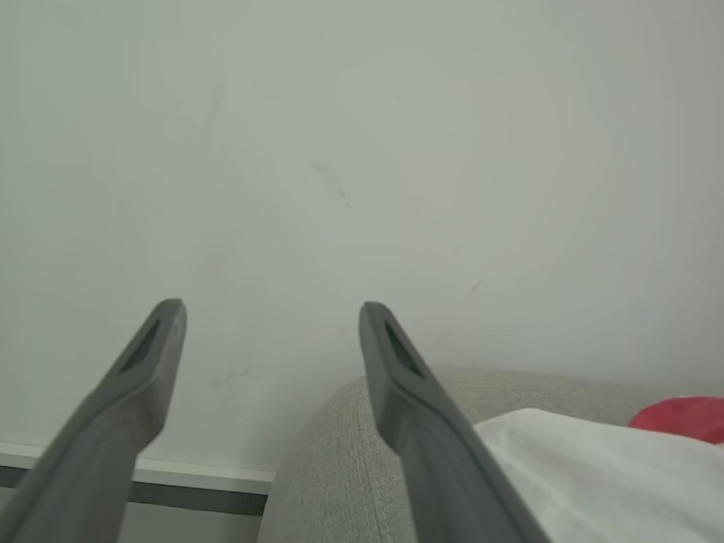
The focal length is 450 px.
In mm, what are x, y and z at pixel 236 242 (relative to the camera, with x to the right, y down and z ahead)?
(-115, -27, 391)

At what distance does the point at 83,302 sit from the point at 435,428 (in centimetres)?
41.8

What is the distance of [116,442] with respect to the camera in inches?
2.56

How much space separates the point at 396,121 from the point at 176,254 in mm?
224

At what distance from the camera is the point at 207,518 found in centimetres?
50.5

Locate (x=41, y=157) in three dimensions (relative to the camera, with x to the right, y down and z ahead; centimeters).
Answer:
(-26.8, -9.8, 32.8)

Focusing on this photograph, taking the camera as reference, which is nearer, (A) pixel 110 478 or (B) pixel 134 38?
(A) pixel 110 478

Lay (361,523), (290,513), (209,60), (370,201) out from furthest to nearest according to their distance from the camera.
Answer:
(370,201)
(209,60)
(290,513)
(361,523)

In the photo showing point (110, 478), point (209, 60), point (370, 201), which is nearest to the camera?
point (110, 478)

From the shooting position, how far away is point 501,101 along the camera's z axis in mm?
385

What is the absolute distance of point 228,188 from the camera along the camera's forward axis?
37.0cm

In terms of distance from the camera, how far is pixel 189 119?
1.120 ft

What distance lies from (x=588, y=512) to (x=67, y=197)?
0.41 meters

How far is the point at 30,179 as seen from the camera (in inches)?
13.09

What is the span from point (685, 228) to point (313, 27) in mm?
387

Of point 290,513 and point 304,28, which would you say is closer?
point 290,513

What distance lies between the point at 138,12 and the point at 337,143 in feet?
0.59

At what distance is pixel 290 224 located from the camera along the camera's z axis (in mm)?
393

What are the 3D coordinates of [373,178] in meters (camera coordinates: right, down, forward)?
(0.008, -0.080, 0.391)

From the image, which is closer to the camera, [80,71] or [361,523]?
[361,523]

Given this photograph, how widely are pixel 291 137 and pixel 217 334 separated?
204 mm

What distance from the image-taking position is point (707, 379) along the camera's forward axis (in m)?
0.55

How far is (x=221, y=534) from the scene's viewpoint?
494 millimetres
